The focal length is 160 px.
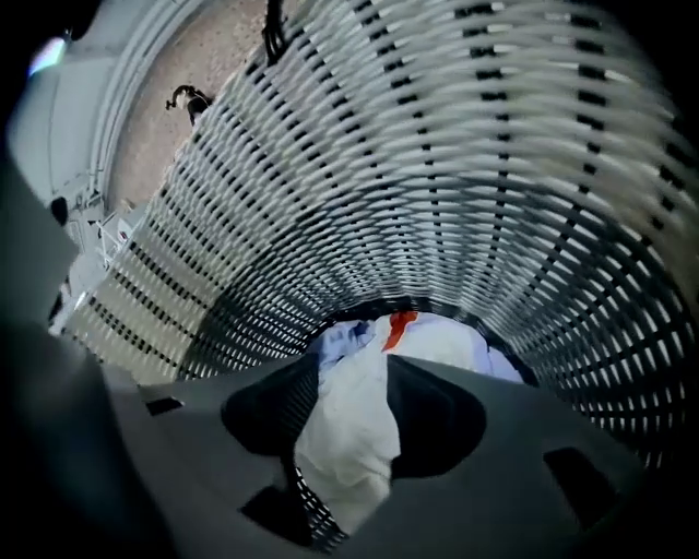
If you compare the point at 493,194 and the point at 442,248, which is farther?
the point at 442,248

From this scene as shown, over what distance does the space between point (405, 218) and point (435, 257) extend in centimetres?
4.8

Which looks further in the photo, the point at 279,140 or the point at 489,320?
the point at 489,320

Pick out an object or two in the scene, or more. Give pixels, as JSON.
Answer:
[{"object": "white garment", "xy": [343, 437]}]

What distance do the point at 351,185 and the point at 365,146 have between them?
3.3 cm

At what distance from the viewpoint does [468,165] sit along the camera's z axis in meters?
0.071

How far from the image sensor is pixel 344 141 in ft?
0.327

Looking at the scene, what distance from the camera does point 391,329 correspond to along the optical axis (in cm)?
26.8

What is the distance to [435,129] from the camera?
0.218 feet

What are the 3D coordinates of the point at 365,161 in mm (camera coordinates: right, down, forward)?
(10, -84, 107)

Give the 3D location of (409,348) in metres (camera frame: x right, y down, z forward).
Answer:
(0.089, 0.117, 0.239)

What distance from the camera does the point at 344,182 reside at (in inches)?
4.97

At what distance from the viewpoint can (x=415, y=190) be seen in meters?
0.108

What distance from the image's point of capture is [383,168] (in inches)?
4.18

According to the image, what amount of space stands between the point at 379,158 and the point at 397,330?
0.244m

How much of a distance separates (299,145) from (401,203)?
0.306 ft

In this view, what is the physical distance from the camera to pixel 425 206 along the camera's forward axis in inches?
4.48

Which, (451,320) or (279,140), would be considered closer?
(279,140)
